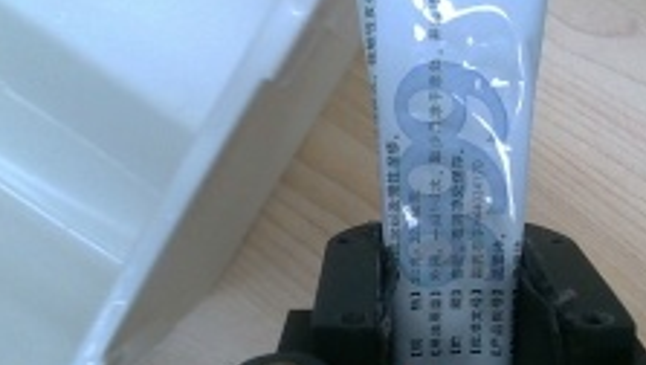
[request] Find the tube. Give the pixel, then the depth in centimetres.
[reply] column 450, row 114, 8 centimeters
[request] Range to the spot at column 502, row 186 (centimetres)? A rough figure will do. Number only.
[reply] 8
[request] Which is further off, the spot at column 644, row 334 or the spot at column 39, row 140?
[reply] spot at column 39, row 140
